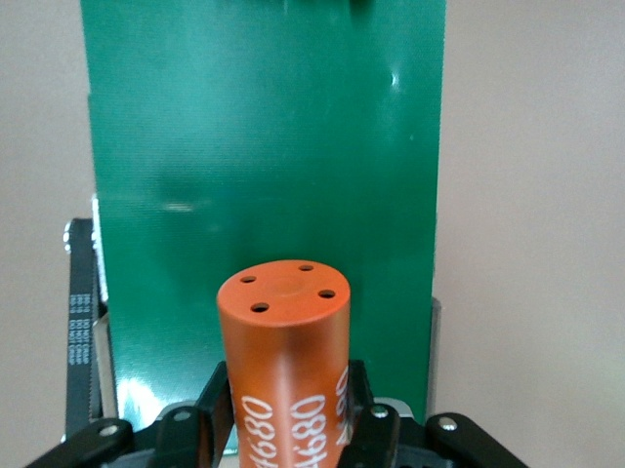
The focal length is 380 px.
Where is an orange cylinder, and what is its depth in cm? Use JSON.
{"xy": [285, 307], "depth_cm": 11.5}
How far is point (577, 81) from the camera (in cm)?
25.8
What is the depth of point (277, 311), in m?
0.113
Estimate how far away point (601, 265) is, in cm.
28.4
